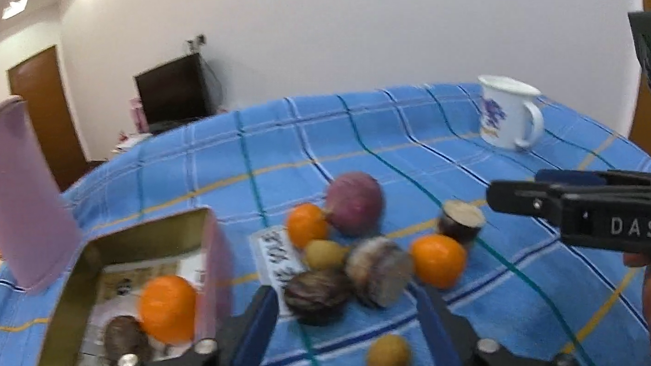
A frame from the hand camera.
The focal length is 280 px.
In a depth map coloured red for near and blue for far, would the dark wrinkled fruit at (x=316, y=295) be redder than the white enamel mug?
Yes.
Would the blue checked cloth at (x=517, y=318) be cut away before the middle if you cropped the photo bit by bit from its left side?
No.
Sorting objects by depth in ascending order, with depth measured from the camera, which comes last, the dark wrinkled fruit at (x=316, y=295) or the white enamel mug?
The white enamel mug.
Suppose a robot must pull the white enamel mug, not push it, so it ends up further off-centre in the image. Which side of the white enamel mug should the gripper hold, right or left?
Right.
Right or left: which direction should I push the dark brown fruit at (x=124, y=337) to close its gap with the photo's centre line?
Right.
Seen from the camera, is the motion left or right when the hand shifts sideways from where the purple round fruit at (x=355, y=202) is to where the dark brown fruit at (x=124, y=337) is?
Left.
